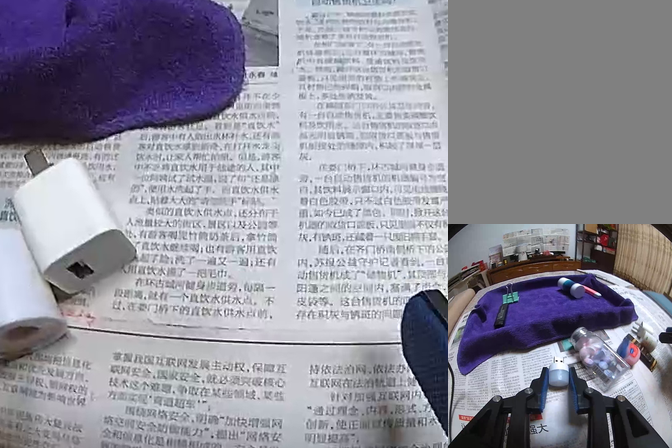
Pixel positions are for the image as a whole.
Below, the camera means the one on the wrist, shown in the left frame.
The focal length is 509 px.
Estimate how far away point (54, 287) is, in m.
0.155
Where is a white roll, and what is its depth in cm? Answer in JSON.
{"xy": [12, 295], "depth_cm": 12.9}
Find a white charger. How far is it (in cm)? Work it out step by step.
Location: (73, 225)
Opposite edges: (26, 241), (100, 194)
Apparent size = √((100 − 26)² + (241 − 194)²) = 88 px
Actual size ≈ 2.5 cm
Distance = focal length × actual size ÷ apparent size = 509 × 2.5 ÷ 88 = 14.5 cm
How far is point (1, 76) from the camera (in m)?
0.162
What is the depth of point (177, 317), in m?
0.144
